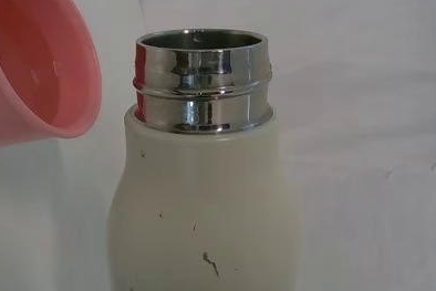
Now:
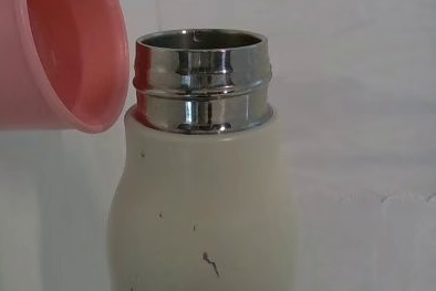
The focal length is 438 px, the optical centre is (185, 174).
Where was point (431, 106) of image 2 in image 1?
[422, 76]
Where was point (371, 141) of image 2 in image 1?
[367, 118]
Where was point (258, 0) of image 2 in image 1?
out of view
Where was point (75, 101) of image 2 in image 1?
[56, 113]
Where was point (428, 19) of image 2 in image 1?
out of view
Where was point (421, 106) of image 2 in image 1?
[412, 77]
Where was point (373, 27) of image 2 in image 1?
[354, 6]
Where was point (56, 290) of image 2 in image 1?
out of view
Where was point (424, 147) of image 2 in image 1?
[421, 117]
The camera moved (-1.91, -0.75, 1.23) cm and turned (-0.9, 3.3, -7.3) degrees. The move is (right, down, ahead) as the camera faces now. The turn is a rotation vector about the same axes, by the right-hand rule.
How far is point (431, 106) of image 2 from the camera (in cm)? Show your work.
Same point in image 1: (422, 76)
Lens distortion: small
With the camera's turn undone = (422, 76) rotated by (0.9, -3.3, 7.3) degrees = (402, 100)
Shift in x = 402 - 431 = -29 px
Pixels from centre = 402 - 185 = 217 px
Depth = (focal length · move right - pixels from centre · move ahead) / shift = (438 · (-1.91) - 217 · 1.23) / (-29) = (-836.58 - 266.91) / (-29) = -1103.49 / (-29) = 38.1 cm
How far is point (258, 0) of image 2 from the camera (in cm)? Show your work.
Same point in image 1: out of view, so can't triangulate
Depth by eye ≈ 42.6 cm
